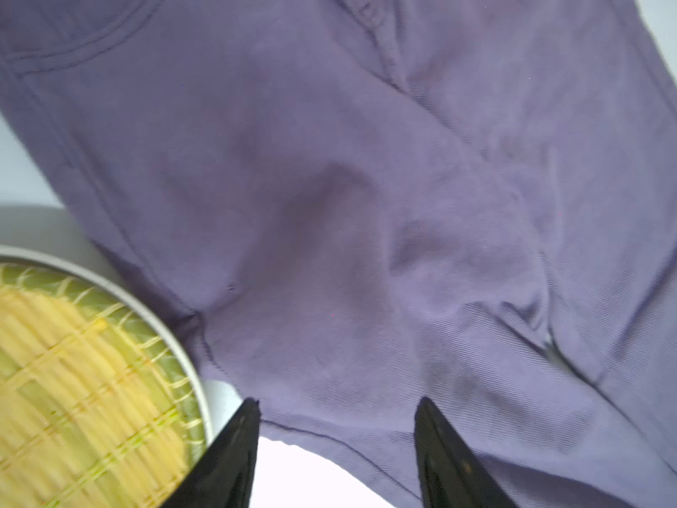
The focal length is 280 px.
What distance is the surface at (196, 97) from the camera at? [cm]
16.0 centimetres
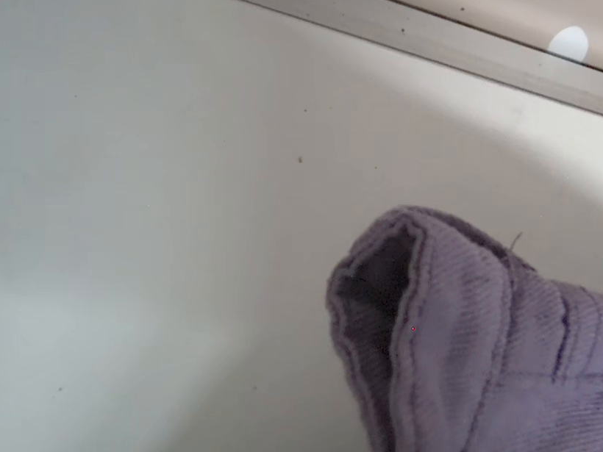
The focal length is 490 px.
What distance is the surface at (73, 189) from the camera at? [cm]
17.8 centimetres
